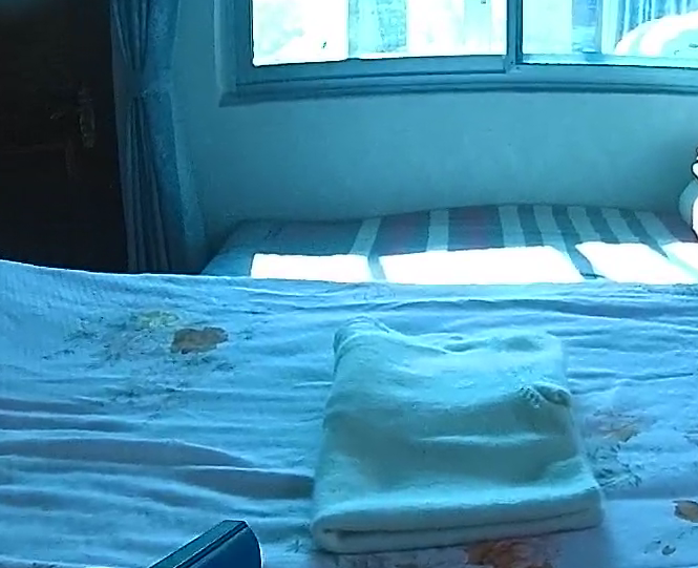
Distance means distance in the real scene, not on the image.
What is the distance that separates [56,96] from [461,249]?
1412 millimetres

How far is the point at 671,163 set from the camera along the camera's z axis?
222.2 centimetres

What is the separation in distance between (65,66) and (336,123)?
914mm

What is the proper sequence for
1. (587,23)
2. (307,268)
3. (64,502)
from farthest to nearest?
(587,23), (307,268), (64,502)

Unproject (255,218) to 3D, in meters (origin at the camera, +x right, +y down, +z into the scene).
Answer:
(-0.291, -0.200, 2.420)

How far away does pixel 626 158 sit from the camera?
2.242 meters

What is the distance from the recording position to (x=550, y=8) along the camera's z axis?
2231mm

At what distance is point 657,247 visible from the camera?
76.18 inches

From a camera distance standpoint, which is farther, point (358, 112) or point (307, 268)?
point (358, 112)

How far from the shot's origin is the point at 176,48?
229.6 centimetres

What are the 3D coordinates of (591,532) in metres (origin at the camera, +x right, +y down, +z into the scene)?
(0.147, 0.154, 0.454)

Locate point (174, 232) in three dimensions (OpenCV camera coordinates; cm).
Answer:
(-52.2, -15.5, 230.7)

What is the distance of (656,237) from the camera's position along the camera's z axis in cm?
199.1

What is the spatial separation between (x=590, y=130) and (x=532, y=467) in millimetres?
1921

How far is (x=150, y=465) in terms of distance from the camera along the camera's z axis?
579 millimetres

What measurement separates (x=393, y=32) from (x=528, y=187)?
639 mm

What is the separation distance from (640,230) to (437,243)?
1.876ft

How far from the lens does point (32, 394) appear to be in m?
0.700

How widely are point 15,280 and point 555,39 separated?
1.820m

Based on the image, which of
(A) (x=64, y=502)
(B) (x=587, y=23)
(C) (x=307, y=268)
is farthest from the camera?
(B) (x=587, y=23)

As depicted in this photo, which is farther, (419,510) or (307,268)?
(307,268)

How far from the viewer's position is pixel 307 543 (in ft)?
1.578

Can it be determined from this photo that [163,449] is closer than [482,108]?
Yes
